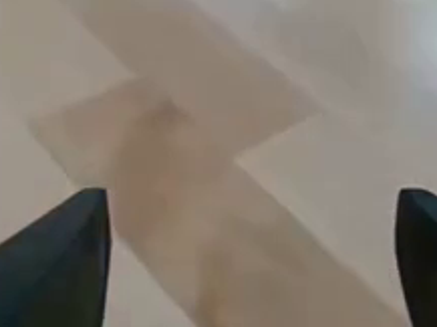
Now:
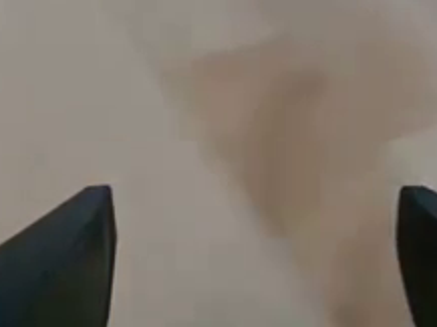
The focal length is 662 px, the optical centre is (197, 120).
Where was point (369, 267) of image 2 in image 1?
[223, 266]
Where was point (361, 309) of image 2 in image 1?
[217, 303]
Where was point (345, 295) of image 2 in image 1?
[202, 293]
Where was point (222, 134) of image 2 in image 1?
[90, 172]
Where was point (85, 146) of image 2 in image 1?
out of view
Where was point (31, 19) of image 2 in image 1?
out of view
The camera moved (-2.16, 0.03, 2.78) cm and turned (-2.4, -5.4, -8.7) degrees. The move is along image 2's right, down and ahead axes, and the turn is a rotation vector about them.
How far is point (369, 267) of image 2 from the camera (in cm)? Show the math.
Match in image 1: (223, 266)
Lens distortion: small
Without the rotation = (223, 266) rotated by (2.4, 5.4, 8.7) degrees = (265, 245)
Disparity in x = 265 - 369 = -104 px
Pixels from centre = 265 - 197 = 68 px
Depth = (focal length * move right - pixels from centre * move ahead) / disparity = (662 * (-2.16) - 68 * 2.78) / (-104) = (-1429.92 - 189.04) / (-104) = -1618.96 / (-104) = 15.6 cm
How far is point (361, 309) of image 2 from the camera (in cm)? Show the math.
Match in image 1: (217, 303)
Lens distortion: small
Without the rotation = (217, 303) rotated by (2.4, 5.4, 8.7) degrees = (253, 280)
Disparity in x = 253 - 361 = -108 px
Pixels from centre = 253 - 197 = 56 px
Depth = (focal length * move right - pixels from centre * move ahead) / disparity = (662 * (-2.16) - 56 * 2.78) / (-108) = (-1429.92 - 155.68) / (-108) = -1585.6 / (-108) = 14.7 cm
